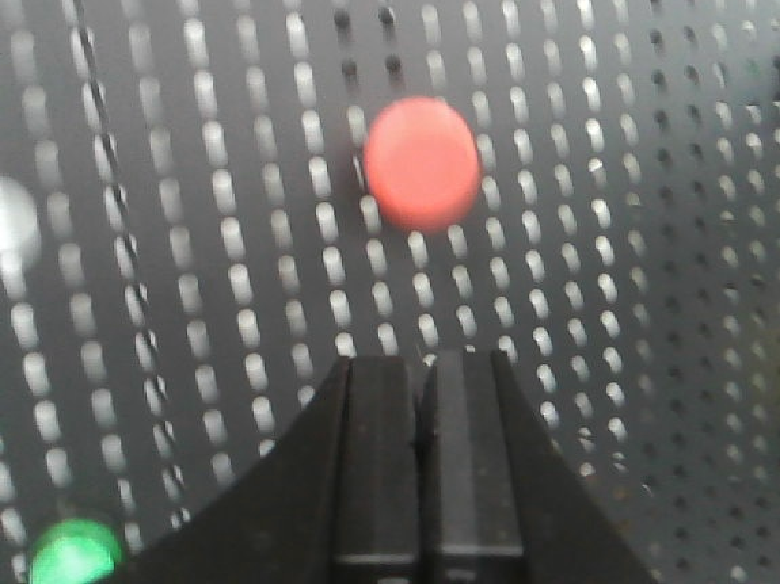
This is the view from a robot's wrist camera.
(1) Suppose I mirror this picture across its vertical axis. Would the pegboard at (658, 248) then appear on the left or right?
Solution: left
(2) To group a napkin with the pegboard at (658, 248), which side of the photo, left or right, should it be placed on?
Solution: right
